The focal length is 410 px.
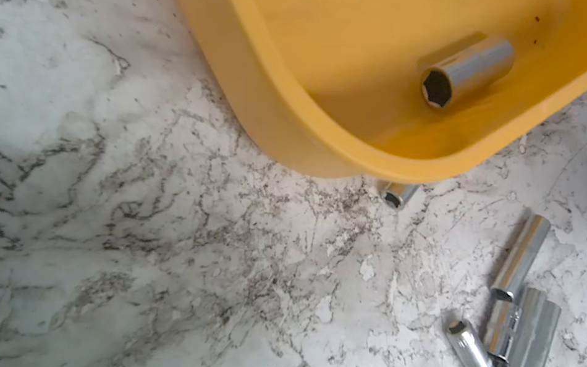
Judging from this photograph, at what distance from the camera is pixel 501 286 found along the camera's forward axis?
18.8 cm

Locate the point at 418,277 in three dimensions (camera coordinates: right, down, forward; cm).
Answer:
(5.6, 3.9, 18.0)

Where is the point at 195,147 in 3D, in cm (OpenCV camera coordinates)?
(-3.4, -1.2, 15.0)

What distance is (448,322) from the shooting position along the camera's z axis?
0.184m

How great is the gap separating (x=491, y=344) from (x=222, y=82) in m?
0.156

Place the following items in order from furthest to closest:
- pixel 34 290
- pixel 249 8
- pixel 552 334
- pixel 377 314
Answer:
pixel 552 334 → pixel 377 314 → pixel 34 290 → pixel 249 8

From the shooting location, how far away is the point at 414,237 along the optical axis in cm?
18.2

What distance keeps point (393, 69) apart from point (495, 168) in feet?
0.243

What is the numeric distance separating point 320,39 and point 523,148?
0.414ft

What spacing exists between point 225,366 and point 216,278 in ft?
0.094

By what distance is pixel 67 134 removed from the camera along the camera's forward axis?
0.135m

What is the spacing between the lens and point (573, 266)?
22.2cm

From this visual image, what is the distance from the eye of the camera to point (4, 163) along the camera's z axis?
0.417 feet

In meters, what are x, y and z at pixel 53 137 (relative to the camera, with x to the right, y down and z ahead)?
(-0.074, -0.013, 0.133)

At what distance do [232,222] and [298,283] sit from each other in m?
0.033

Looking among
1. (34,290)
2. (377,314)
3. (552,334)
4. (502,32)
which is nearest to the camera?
(34,290)

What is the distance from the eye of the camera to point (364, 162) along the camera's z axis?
0.101 metres

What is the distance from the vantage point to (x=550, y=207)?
0.220m

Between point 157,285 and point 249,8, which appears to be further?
point 157,285

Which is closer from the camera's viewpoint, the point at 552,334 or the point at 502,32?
the point at 552,334

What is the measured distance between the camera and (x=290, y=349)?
153mm

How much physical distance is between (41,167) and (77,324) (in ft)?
0.152
